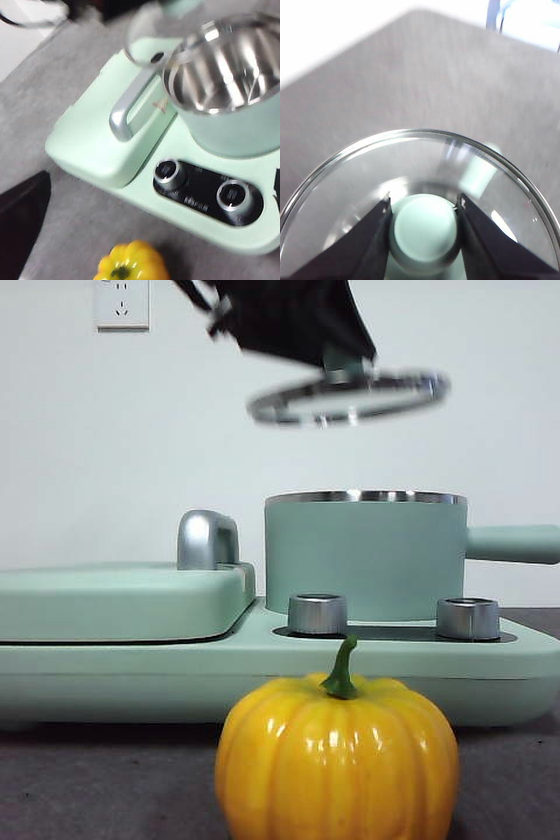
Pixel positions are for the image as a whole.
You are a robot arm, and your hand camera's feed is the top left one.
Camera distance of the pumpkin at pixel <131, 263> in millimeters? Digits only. 359
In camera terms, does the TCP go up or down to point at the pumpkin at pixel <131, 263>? down
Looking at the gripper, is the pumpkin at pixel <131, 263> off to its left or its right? left
